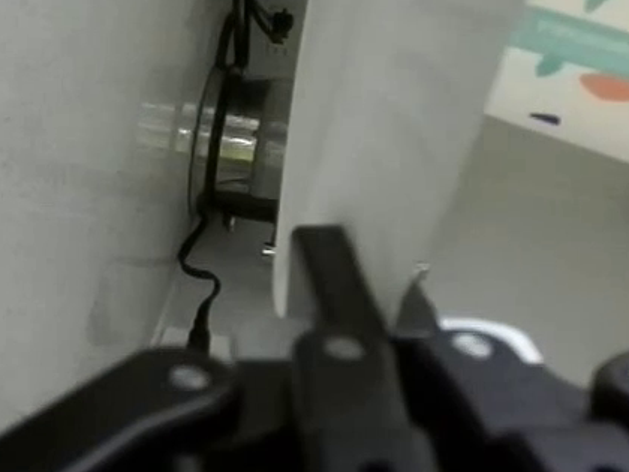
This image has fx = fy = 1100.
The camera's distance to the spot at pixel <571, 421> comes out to 115 millimeters.
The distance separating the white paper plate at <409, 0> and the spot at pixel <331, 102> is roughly 23 millimeters.
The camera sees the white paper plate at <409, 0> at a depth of 148 millimeters.
